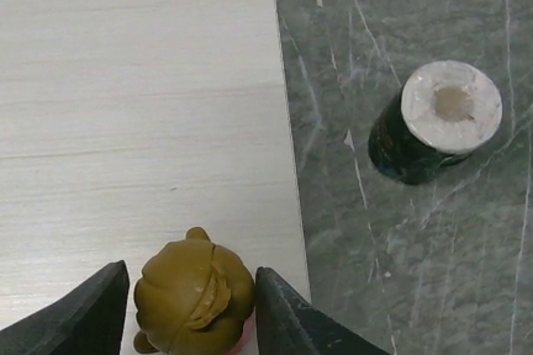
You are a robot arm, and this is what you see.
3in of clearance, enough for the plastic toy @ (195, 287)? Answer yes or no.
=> yes
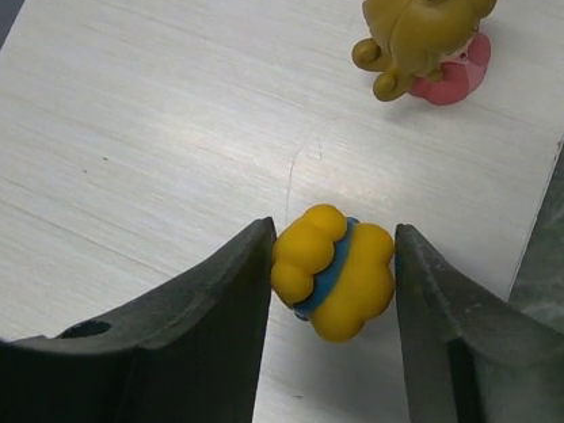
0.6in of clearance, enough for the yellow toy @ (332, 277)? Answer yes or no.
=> no
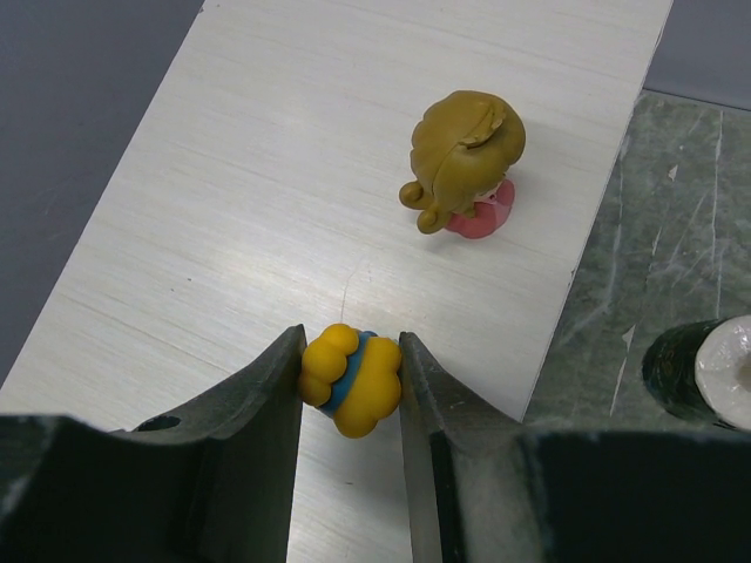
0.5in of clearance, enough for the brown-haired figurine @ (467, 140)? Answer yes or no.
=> no
